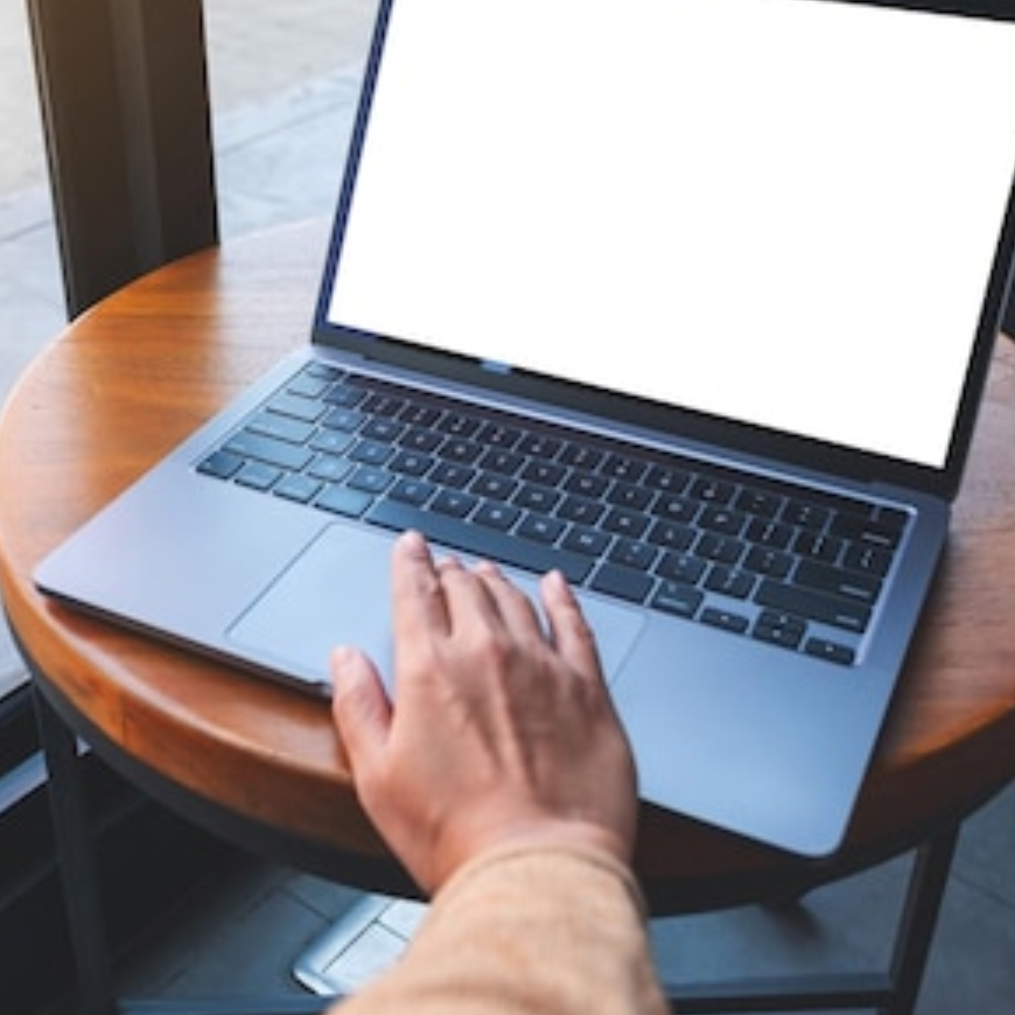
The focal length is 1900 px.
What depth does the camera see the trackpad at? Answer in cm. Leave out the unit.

68.7

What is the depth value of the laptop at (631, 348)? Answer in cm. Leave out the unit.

79.4

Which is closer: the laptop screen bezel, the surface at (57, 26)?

laptop screen bezel

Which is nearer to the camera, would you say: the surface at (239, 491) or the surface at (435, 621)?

surface at (435, 621)

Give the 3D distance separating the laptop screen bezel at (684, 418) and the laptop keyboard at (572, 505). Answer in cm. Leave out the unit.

7.2

